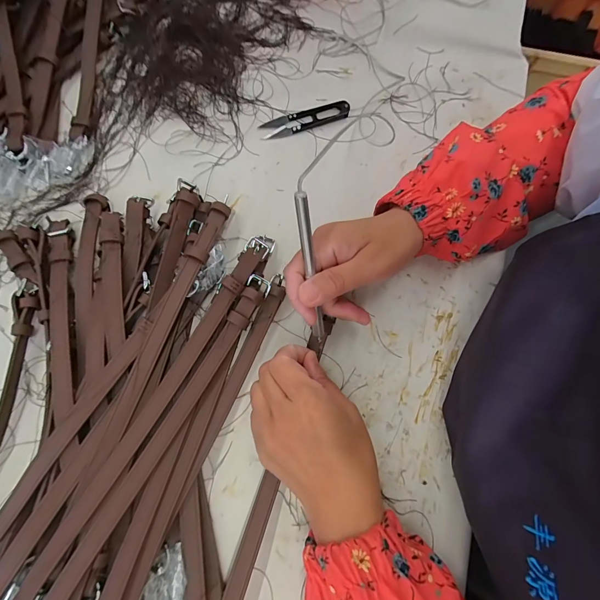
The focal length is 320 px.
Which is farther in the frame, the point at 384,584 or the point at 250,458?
the point at 250,458

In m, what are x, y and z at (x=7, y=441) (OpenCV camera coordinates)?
(-0.257, 0.124, 0.283)

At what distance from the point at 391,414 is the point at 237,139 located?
32.6 centimetres

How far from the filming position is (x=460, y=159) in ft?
0.85

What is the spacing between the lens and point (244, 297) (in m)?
0.29

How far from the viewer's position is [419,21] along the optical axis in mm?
382

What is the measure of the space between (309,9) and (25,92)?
33.1 cm

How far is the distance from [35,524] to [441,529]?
1.029ft

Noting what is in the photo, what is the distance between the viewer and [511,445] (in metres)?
0.21

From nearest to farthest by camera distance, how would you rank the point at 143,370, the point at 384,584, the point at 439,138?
the point at 384,584 → the point at 143,370 → the point at 439,138

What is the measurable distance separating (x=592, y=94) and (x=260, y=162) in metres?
0.28

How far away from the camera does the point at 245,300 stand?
11.53 inches

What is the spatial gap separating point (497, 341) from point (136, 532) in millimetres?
316

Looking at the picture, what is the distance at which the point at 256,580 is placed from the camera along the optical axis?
0.26m

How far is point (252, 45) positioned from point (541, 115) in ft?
1.05

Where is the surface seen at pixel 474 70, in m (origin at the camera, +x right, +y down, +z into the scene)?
(0.203, -0.267, 0.374)

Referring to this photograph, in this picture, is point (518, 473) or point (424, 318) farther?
point (424, 318)

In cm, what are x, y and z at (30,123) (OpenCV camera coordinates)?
(-29.0, -19.0, 34.7)

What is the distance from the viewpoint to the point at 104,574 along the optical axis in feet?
0.78

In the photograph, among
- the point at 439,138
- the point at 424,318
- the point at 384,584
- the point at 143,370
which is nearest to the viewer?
the point at 384,584

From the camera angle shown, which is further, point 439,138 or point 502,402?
point 439,138

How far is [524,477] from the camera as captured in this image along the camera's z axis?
197 millimetres

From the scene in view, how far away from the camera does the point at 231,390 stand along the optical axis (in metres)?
0.29
